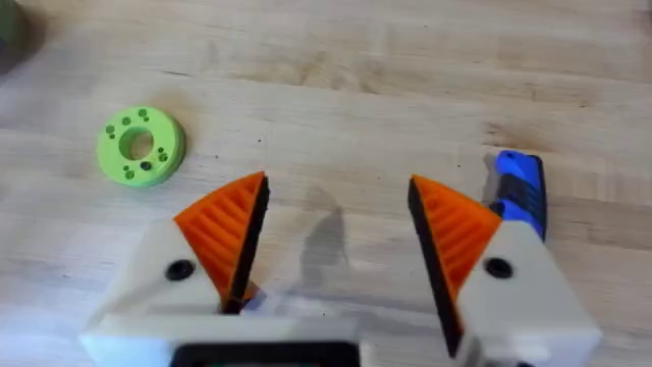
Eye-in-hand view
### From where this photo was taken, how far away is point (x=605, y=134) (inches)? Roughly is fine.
17

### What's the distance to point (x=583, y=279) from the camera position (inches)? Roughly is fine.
15

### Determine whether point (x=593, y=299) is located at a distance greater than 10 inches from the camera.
yes

